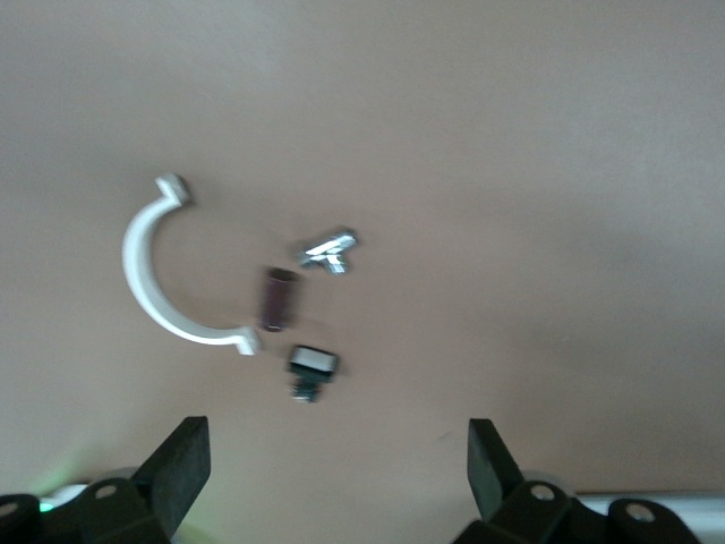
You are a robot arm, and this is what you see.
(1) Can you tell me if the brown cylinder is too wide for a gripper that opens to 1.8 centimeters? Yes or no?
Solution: Yes
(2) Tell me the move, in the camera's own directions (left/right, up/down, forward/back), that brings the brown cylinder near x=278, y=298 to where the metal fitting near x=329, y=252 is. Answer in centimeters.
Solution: Right by 5.3 centimeters, up by 4.6 centimeters, back by 1.7 centimeters
